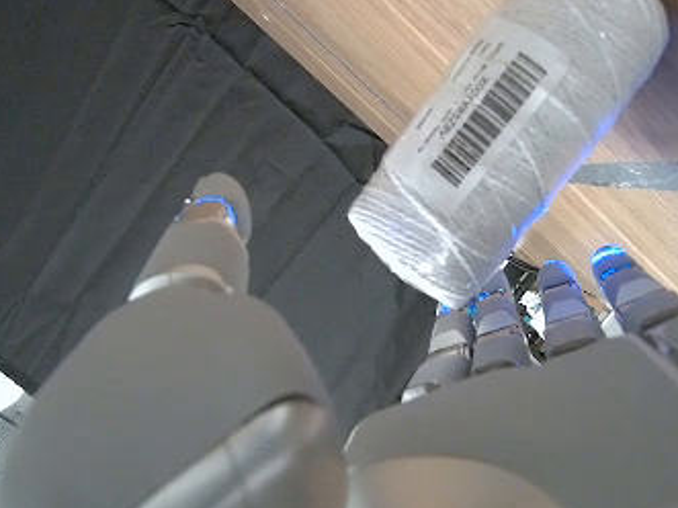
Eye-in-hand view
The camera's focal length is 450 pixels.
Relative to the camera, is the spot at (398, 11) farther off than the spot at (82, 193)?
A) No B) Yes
A)

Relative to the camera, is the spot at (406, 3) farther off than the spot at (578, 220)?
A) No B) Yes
A)

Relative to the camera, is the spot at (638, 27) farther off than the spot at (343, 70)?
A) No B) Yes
A)

